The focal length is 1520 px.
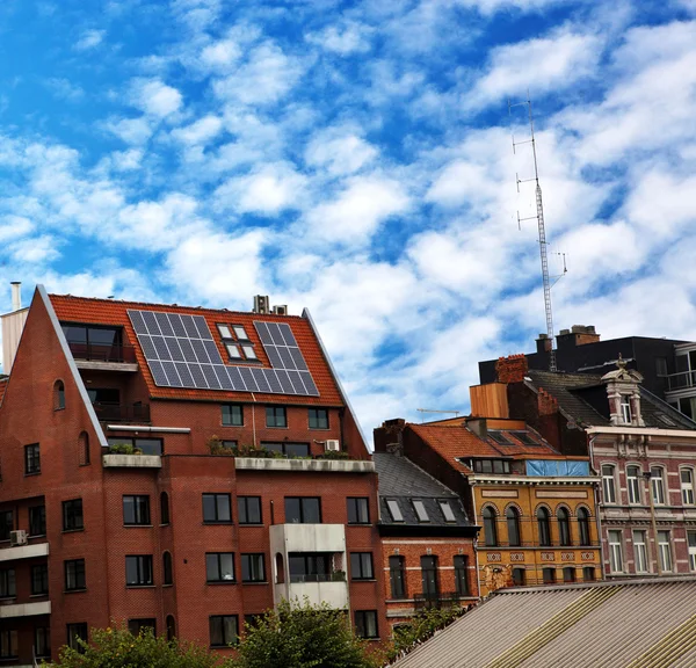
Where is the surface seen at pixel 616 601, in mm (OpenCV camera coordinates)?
(7748, 7715, 44000)

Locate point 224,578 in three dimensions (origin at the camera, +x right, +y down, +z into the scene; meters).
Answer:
(-6.38, 12.62, 78.81)

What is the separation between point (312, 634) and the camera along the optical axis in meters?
61.7

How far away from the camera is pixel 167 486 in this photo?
256ft

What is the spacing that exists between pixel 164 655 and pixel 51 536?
16592mm

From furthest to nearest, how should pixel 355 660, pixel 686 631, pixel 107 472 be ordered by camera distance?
pixel 107 472, pixel 355 660, pixel 686 631

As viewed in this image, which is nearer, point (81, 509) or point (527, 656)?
point (527, 656)

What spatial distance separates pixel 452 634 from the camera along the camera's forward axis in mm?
47875

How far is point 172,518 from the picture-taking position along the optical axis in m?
77.4

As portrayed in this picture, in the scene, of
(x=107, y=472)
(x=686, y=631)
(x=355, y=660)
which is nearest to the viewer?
(x=686, y=631)

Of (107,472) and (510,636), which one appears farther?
(107,472)

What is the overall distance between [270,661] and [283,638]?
45.0 inches

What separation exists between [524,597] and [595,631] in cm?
613

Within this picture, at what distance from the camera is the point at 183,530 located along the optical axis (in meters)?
77.8

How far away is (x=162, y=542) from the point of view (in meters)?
78.2

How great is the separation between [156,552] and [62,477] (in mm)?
6516

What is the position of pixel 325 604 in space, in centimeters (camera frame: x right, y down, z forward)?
(-102, 1221, 6875)

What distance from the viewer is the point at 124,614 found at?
7644 centimetres

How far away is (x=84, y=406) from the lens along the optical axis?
79.1 m

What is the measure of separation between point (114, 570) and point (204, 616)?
517cm

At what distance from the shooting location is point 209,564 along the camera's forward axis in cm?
7850

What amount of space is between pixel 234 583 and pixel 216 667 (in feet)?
25.3

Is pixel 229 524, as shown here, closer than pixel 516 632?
No
